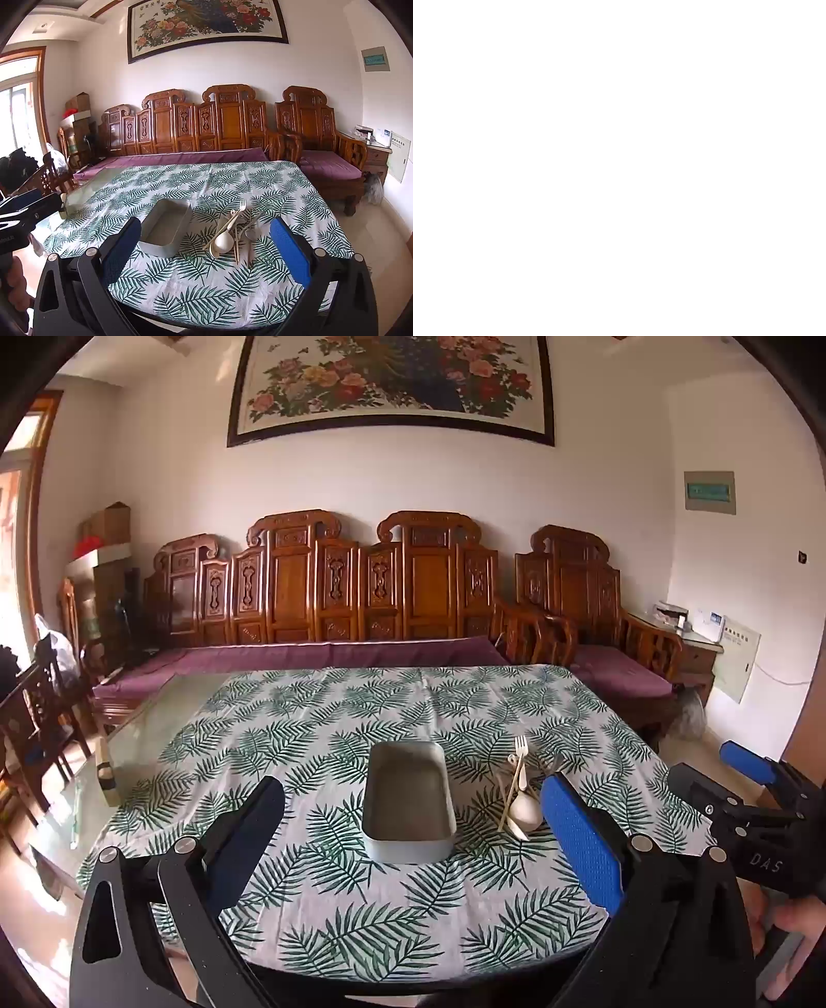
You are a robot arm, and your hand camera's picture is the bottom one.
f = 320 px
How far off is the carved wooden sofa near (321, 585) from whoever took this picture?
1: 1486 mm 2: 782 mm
1: 1486 mm
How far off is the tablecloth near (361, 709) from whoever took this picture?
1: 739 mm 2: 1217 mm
1: 739 mm
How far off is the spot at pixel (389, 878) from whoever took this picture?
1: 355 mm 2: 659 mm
1: 355 mm
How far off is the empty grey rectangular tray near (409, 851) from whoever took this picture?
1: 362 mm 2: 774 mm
1: 362 mm
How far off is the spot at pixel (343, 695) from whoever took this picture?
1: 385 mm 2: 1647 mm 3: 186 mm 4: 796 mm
4: 796 mm
